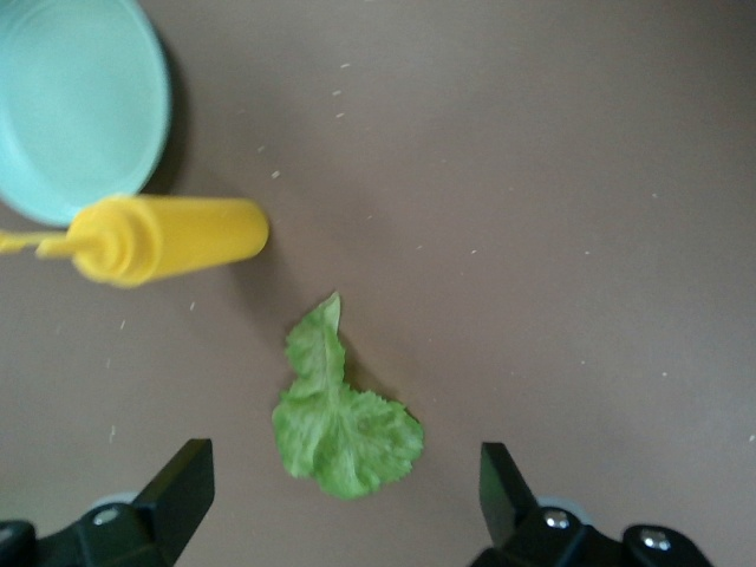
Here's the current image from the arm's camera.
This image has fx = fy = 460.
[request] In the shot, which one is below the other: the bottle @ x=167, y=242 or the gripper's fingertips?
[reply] The gripper's fingertips
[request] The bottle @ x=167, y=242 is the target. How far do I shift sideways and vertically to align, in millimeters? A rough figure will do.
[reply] Left by 103 millimeters, up by 73 millimeters
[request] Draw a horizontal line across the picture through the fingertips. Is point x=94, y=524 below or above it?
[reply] Below
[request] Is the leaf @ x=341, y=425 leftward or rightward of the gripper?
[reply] Left
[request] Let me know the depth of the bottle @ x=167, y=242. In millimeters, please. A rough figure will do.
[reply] About 245 millimeters
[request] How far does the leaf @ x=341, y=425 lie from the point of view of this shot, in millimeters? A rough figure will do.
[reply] About 373 millimeters
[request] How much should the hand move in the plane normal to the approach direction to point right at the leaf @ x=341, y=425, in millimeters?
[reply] Left by 19 millimeters, down by 79 millimeters
